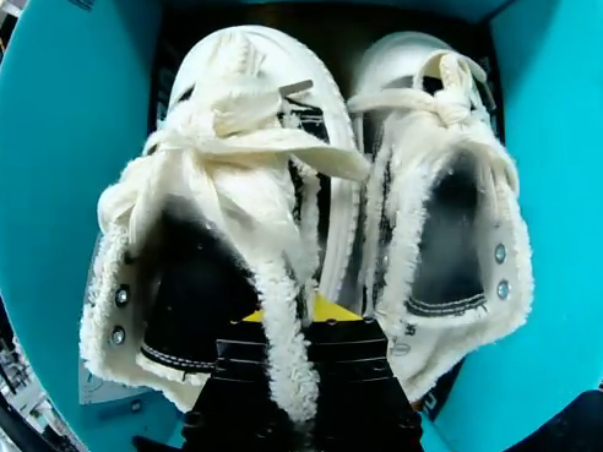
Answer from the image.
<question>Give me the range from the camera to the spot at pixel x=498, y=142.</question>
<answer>around 85mm</answer>
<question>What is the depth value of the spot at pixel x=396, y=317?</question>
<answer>around 89mm</answer>
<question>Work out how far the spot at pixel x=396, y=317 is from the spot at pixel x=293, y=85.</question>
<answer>around 110mm</answer>
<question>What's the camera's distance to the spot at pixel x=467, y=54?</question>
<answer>around 146mm</answer>
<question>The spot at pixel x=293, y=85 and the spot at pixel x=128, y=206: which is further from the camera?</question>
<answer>the spot at pixel x=293, y=85</answer>
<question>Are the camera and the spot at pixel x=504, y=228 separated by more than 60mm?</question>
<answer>yes</answer>
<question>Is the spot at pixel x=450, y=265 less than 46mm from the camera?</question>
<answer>no</answer>
